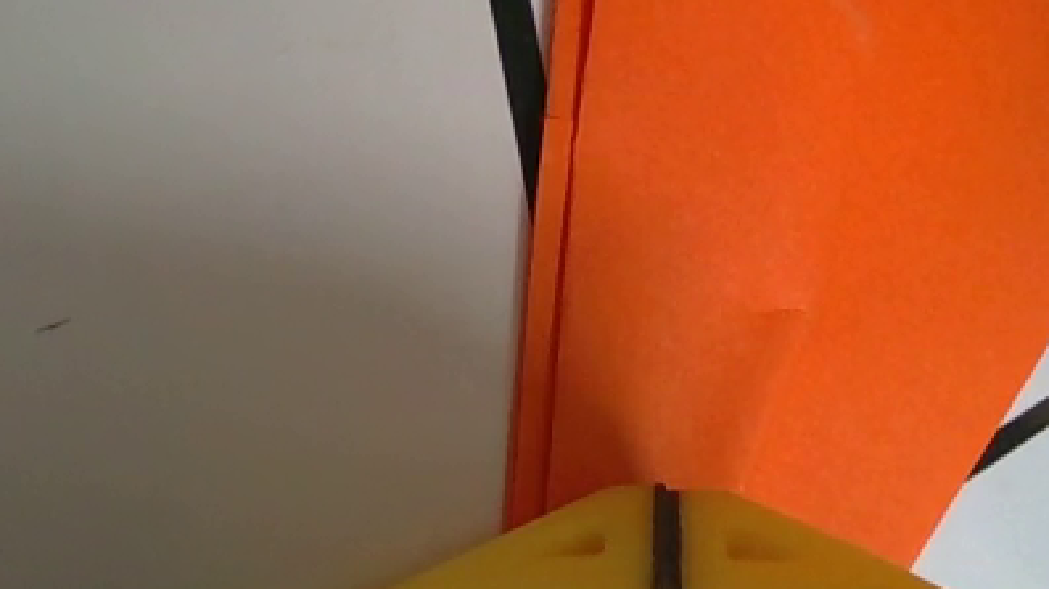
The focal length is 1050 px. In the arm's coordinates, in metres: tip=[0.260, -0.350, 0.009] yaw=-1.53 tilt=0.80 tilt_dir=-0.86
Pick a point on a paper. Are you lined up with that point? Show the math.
Paper: pixel (841, 106)
Going straight down, the gripper lands at: (637, 532)
Error right in the picture ≈ 0.024 m
Error up in the picture ≈ 0.040 m
Picture right, in the arm's axes = (cos(yaw), sin(yaw)) = (cos(-1.53), sin(-1.53)) = (0.041, -0.999)
Picture up, in the arm's axes = (-sin(yaw), cos(yaw)) = (0.999, 0.041)
Move = error right × picture right + error up × picture up = 0.024 × (0.041, -0.999) + 0.040 × (0.999, 0.041) = (0.041, -0.022) m
Target = tip + move = (0.260, -0.350) + (0.041, -0.022) = (0.301, -0.372) m
Length of the move = √(0.041² + (-0.022)²) = 0.047 m
Lined up (within 0.02 m)? 0.047 ≥ 0.02, so no
